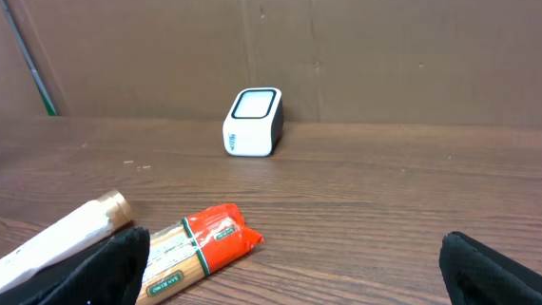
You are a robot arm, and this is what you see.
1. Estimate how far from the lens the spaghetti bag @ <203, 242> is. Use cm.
31.7cm or so.
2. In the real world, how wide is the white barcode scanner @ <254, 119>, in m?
That'd be about 0.106m.
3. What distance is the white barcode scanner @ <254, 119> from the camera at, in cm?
53.8cm.
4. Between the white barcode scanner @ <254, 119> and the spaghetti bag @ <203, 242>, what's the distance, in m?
0.262m
